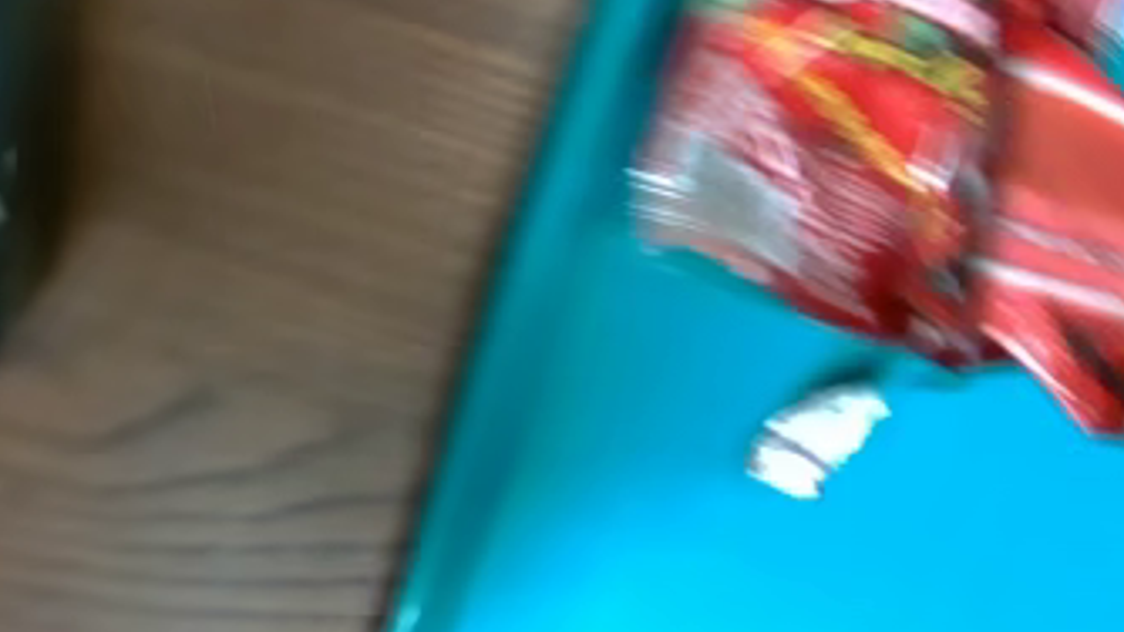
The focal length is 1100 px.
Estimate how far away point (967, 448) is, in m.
0.25
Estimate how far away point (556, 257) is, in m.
0.21
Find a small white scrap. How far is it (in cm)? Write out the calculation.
Position in the image: (819, 431)
Opposite edges: (769, 486), (857, 385)
Apparent size = sqrt((857 - 769)^2 + (486 - 385)^2) = 134 px
True size ≈ 2.9 cm
Distance = focal length * true size / apparent size = 1100 * 2.9 / 134 = 23.8 cm
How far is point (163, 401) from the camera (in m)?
0.23
